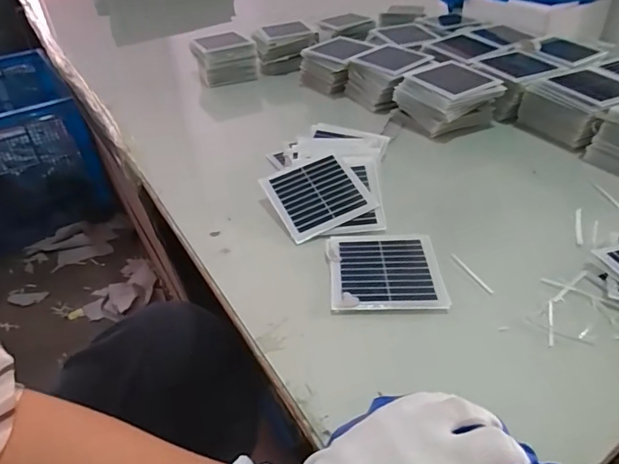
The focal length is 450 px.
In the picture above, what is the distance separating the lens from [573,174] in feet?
1.708

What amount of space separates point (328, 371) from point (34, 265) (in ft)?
5.465

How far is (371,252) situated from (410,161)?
0.718 ft

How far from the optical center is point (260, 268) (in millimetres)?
413

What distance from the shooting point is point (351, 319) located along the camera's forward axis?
0.360m

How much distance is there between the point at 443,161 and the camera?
57.0cm

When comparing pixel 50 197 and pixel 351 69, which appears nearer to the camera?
pixel 351 69

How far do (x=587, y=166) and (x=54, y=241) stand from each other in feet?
5.814

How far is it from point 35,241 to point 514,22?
1.743 metres

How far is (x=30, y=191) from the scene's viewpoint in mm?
1645

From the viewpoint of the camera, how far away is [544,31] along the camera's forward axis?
747 mm

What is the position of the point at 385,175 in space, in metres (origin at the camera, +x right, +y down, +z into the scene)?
(0.100, -0.074, 0.589)

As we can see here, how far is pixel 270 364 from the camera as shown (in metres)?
0.331

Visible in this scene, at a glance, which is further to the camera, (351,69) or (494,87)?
(351,69)

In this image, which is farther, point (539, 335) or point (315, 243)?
point (315, 243)

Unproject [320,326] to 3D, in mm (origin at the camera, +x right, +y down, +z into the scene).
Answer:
(9, 76, 357)

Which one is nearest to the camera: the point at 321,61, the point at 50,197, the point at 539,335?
the point at 539,335

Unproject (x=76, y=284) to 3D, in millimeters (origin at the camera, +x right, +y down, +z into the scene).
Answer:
(-804, 181, 1539)

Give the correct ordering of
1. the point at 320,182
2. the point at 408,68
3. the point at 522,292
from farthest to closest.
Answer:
1. the point at 408,68
2. the point at 320,182
3. the point at 522,292

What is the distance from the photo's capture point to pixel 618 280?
0.367m

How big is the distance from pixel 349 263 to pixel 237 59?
1.726 ft

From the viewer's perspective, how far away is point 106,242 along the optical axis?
169.7 centimetres

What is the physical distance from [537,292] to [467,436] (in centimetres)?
19.2
